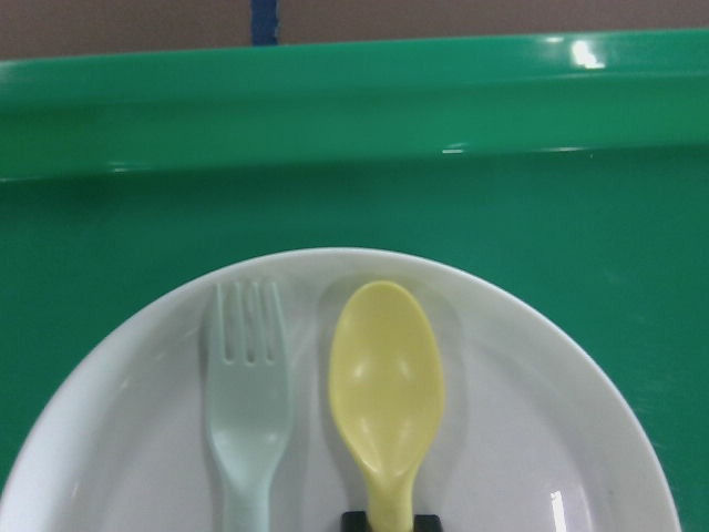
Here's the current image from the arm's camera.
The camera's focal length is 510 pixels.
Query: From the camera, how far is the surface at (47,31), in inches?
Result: Approx. 6.9 inches.
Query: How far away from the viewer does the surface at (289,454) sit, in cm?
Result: Approx. 15.6 centimeters.
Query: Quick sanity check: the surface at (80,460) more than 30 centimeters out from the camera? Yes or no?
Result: No.
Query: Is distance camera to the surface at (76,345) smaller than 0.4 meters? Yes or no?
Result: Yes.
